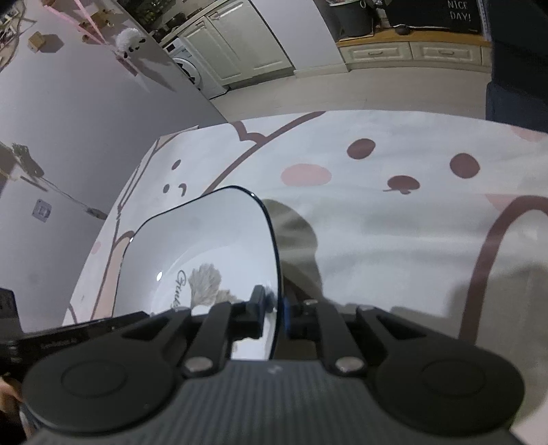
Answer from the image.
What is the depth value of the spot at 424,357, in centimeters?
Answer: 5.2 centimeters.
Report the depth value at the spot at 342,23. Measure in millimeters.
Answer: 1253 millimeters.
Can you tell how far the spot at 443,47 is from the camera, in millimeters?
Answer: 1002 millimeters.
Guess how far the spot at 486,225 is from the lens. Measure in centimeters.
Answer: 13.9 centimeters.
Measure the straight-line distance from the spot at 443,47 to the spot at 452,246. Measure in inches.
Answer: 68.0 inches.
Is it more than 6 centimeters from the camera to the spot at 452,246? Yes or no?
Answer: Yes.
